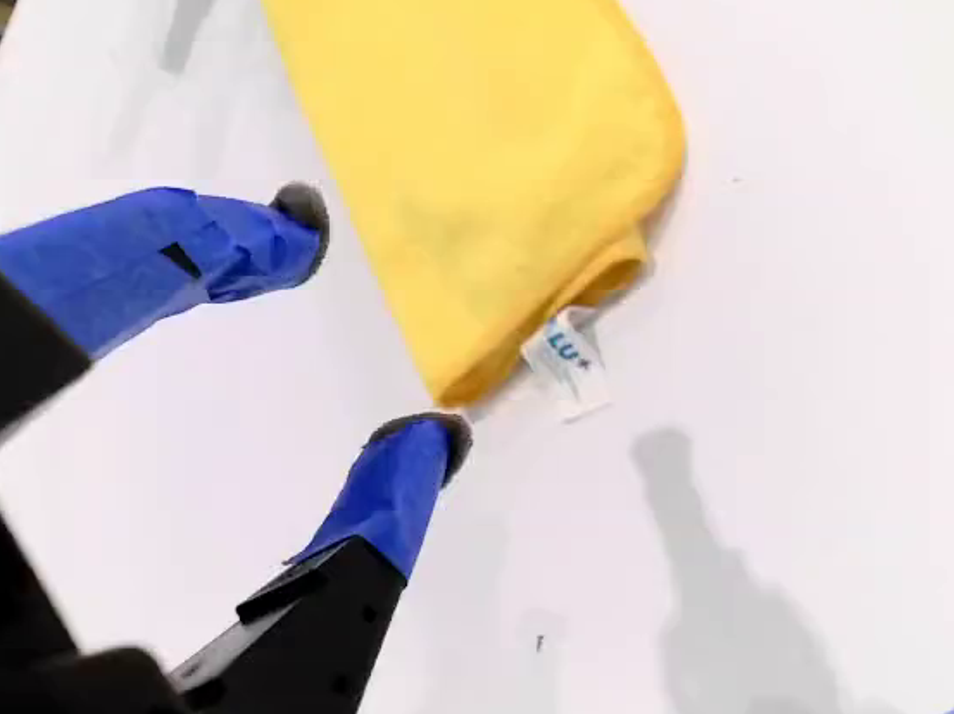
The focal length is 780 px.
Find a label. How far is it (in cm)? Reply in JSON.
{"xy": [563, 357], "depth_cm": 23.4}
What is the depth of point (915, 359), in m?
0.180
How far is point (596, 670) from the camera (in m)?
0.226
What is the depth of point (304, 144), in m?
0.346
